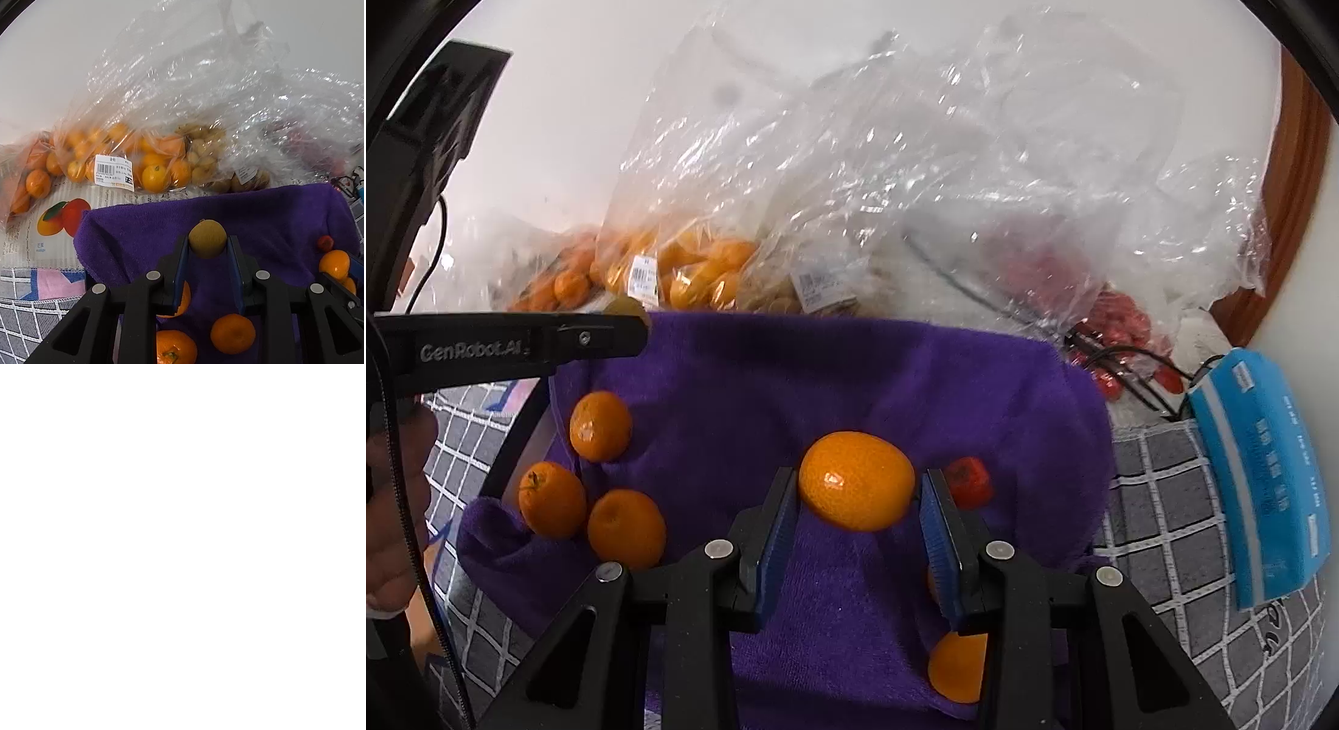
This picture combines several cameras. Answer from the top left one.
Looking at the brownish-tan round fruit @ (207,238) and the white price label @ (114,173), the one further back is the white price label.
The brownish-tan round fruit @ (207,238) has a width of 2.4 centimeters.
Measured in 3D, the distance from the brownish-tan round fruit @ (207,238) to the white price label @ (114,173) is 13.7 centimeters.
